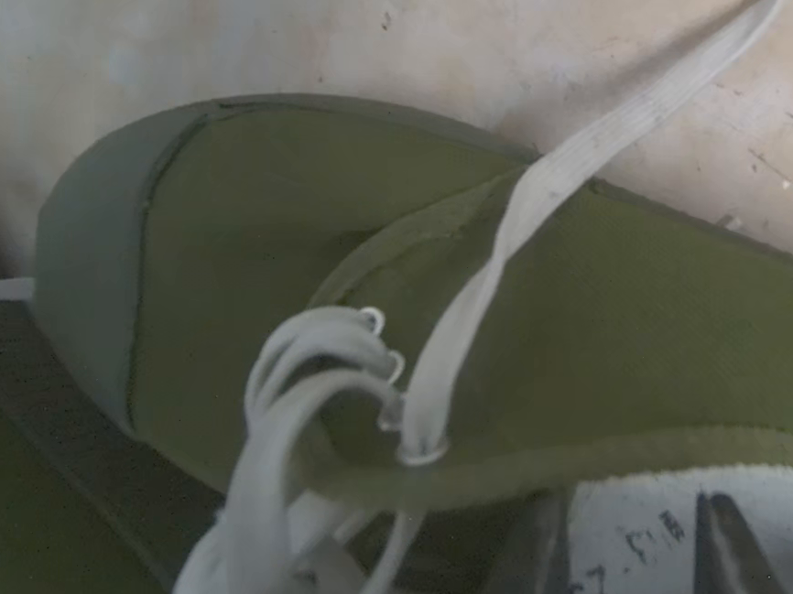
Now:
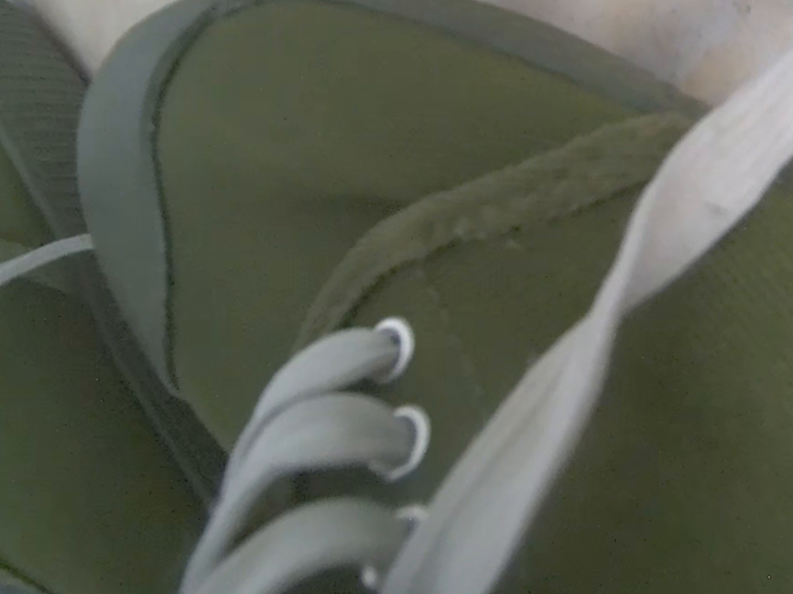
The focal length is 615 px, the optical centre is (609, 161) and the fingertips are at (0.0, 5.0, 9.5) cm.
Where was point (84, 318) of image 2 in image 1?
out of view
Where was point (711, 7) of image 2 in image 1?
[507, 86]
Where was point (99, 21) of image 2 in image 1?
out of view
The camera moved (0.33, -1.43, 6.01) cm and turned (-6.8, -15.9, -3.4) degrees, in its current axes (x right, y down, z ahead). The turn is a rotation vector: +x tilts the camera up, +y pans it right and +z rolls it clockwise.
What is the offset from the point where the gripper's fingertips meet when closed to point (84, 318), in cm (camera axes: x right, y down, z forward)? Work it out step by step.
Match in image 1: out of view, so can't triangulate
Depth by eye ≈ 15.1 cm
Right of the camera ≈ -12.9 cm
Down from the camera ≈ 3.6 cm
From the fingertips = (right, down, depth) - fingertips = (-12.9, 3.6, 15.1) - (0.0, 5.0, 9.5) = (-12.9, -1.4, 5.6) cm
Would the fingertips close on that exact spot? no
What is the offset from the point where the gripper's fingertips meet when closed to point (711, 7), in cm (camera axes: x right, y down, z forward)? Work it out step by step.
Match in image 1: (507, 86)
Lens distortion: small
With the camera's turn undone = (507, 86) rotated by (6.8, 15.9, 3.4) degrees = (686, 10)
Parallax in x = 686 - 711 = -25 px
Pixels from centre = 686 - 609 = 77 px
Depth = (focal length × move right - pixels from centre × move ahead) / parallax = (615 × 0.33 - 77 × 6.01) / (-25) = (202.95 - 462.77) / (-25) = -259.82 / (-25) = 10.4 cm
Right of the camera ≈ 1.7 cm
Down from the camera ≈ -2.4 cm
From the fingertips = (right, down, depth) - fingertips = (1.7, -2.4, 10.4) - (0.0, 5.0, 9.5) = (1.7, -7.4, 0.9) cm
Would the fingertips close on that exact spot? no
